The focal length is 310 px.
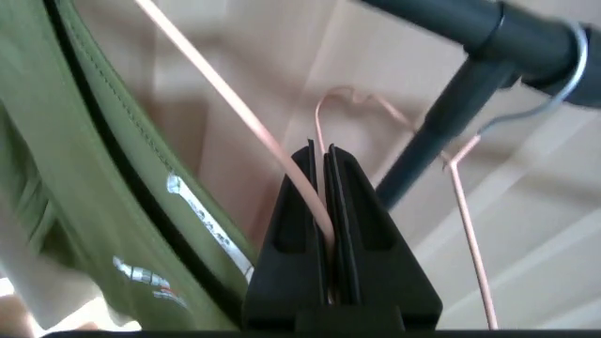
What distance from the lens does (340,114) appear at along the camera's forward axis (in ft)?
1.29

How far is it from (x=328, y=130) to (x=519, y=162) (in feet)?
0.96

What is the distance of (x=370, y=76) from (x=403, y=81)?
0.130ft

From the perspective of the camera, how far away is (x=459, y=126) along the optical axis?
17.3cm

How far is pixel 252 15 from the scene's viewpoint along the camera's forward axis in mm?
324

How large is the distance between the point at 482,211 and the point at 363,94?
31.9 centimetres

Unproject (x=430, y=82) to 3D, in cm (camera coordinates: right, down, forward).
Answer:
(15.4, -10.4, 35.6)

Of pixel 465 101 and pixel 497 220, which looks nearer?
pixel 465 101

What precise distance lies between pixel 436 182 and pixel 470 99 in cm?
33.9

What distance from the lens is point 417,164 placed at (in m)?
0.20

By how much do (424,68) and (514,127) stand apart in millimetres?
168

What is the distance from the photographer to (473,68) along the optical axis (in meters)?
0.15

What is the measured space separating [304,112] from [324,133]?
0.04 metres

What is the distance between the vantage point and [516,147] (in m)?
0.43

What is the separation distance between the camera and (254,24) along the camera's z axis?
330 millimetres

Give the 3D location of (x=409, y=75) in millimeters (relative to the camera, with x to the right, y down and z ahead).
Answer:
(128, -110, 351)

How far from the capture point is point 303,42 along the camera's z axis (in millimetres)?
334

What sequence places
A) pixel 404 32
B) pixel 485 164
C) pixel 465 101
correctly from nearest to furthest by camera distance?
pixel 465 101, pixel 404 32, pixel 485 164

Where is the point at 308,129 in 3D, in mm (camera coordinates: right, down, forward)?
(12, -56, 417)

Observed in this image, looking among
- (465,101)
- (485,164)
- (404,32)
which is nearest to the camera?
(465,101)

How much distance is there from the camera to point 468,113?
0.546 ft

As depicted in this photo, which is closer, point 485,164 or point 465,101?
point 465,101

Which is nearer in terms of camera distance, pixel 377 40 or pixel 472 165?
pixel 377 40
